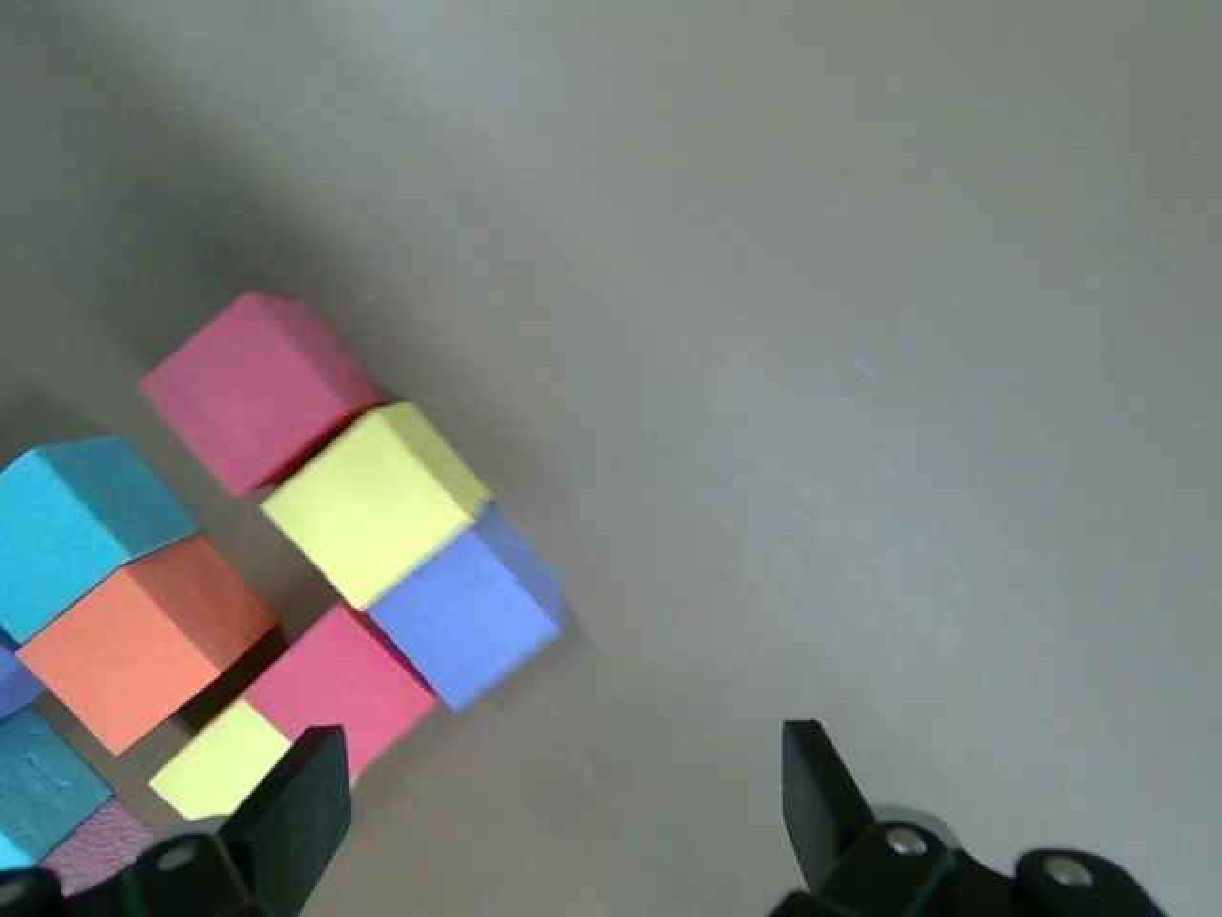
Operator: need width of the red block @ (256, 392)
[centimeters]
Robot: 7.7
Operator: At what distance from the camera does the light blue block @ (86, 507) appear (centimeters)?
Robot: 29.8
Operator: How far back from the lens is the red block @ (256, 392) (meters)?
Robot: 0.293
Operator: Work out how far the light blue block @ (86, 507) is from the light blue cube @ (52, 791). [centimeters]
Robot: 15.4
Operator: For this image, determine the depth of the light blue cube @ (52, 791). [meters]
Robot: 0.346
